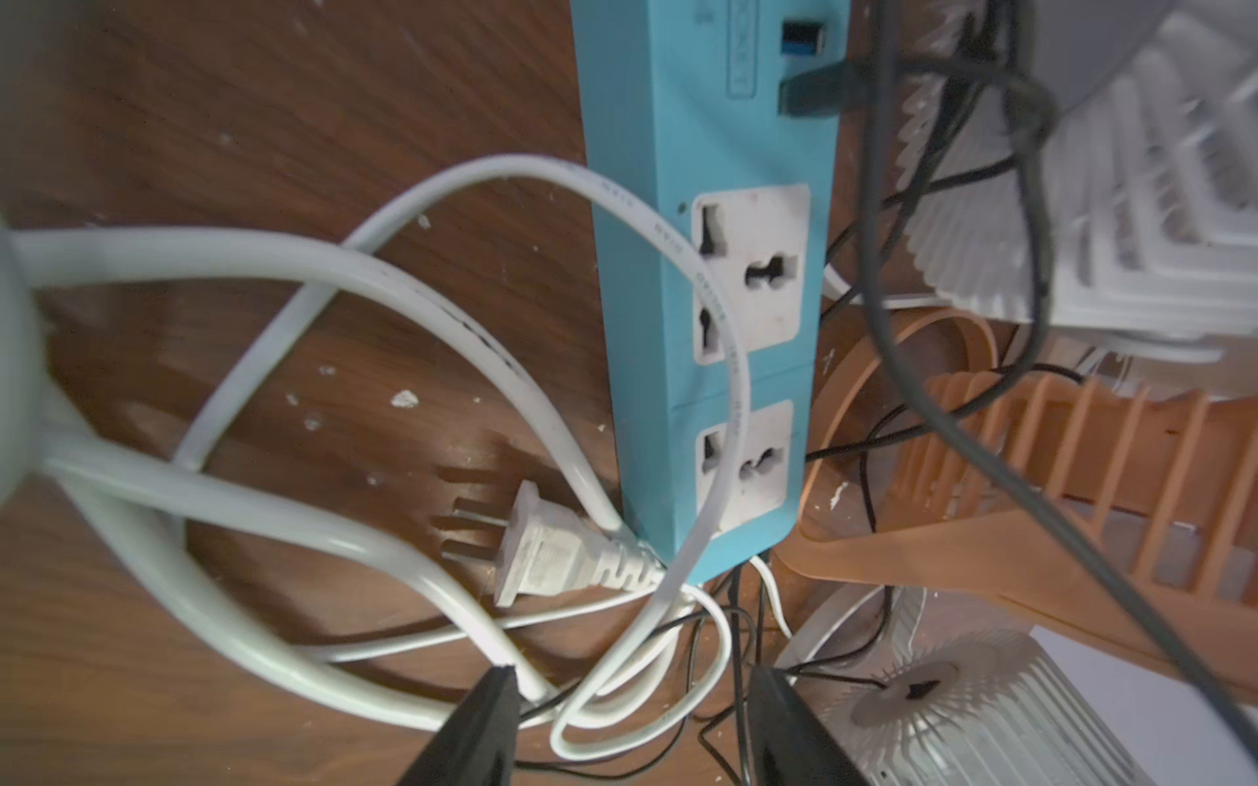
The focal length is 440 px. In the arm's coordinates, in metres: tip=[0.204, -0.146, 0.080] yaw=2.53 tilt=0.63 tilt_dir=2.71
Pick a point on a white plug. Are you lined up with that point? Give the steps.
White plug: at (557, 555)
Going straight down, the gripper lands at: (559, 570)
Offset right in the image ≈ -0.001 m
Offset up in the image ≈ 0.004 m
Image right, in the arm's axes = (cos(yaw), sin(yaw)) = (cos(2.53), sin(2.53)) = (-0.819, 0.574)
Image up, in the arm's axes = (-sin(yaw), cos(yaw)) = (-0.574, -0.819)
Move = offset right × image right + offset up × image up = -0.001 × (-0.819, 0.574) + 0.004 × (-0.574, -0.819) = (-0.001, -0.004) m
New position = tip + move = (0.204, -0.146) + (-0.001, -0.004) = (0.203, -0.150) m
Length of the move = √((-0.001)² + (-0.004)²) = 0.004 m
Lined up (within 0.02 m)? 0.004 < 0.02, so yes
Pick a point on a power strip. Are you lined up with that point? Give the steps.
Power strip: at (683, 67)
Going straight down, the gripper lands at: (559, 570)
Offset right in the image ≈ 0.023 m
Offset up in the image ≈ 0.107 m
Image right, in the arm's axes = (cos(yaw), sin(yaw)) = (cos(2.53), sin(2.53)) = (-0.819, 0.574)
Image up, in the arm's axes = (-sin(yaw), cos(yaw)) = (-0.574, -0.819)
Move = offset right × image right + offset up × image up = 0.023 × (-0.819, 0.574) + 0.107 × (-0.574, -0.819) = (-0.080, -0.074) m
New position = tip + move = (0.204, -0.146) + (-0.080, -0.074) = (0.124, -0.220) m
Length of the move = √((-0.080)² + (-0.074)²) = 0.109 m
Lined up (within 0.02 m)? 0.109 ≥ 0.02, so no
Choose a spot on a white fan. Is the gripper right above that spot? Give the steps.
White fan: at (1146, 69)
Going straight down, the gripper lands at: (559, 570)
Offset right in the image ≈ 0.086 m
Offset up in the image ≈ 0.106 m
Image right, in the arm's axes = (cos(yaw), sin(yaw)) = (cos(2.53), sin(2.53)) = (-0.819, 0.574)
Image up, in the arm's axes = (-sin(yaw), cos(yaw)) = (-0.574, -0.819)
Move = offset right × image right + offset up × image up = 0.086 × (-0.819, 0.574) + 0.106 × (-0.574, -0.819) = (-0.131, -0.037) m
New position = tip + move = (0.204, -0.146) + (-0.131, -0.037) = (0.073, -0.183) m
Length of the move = √((-0.131)² + (-0.037)²) = 0.136 m
Lined up (within 0.02 m)? 0.136 ≥ 0.02, so no
